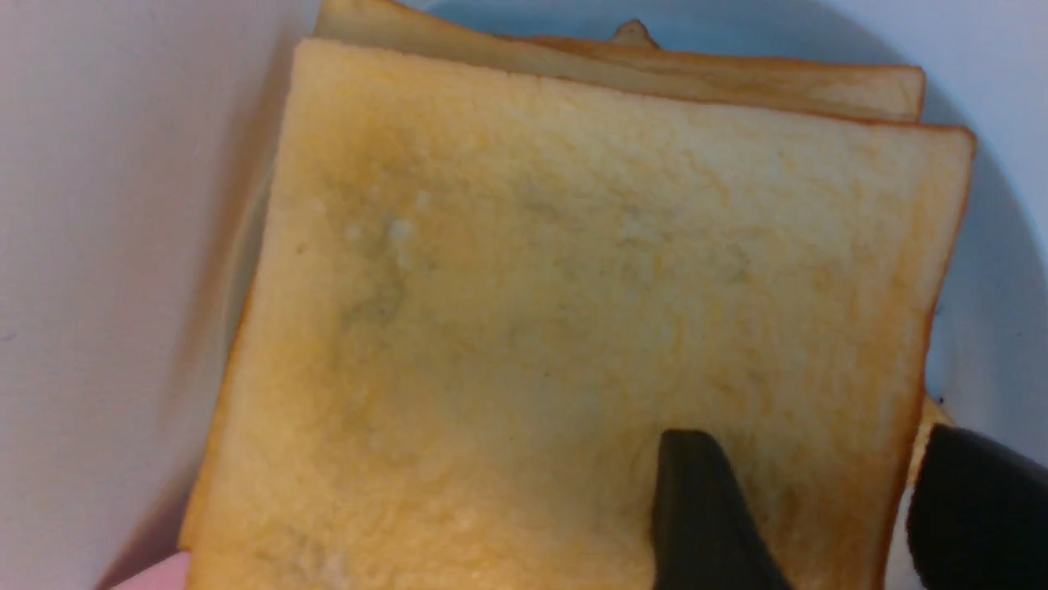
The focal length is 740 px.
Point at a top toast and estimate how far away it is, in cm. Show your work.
Position in the image: (574, 287)
Edge pixels: (254, 283), (923, 378)
Span in pixels = sqrt((923 - 254)**2 + (378 - 283)**2) = 676 px
Real span ~ 10.7 cm
Depth = focal length * real span / span in pixels = 740 * 10.7 / 676 = 11.7 cm
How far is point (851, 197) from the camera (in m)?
0.115
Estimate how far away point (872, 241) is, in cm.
11.5
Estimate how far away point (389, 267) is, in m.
0.124
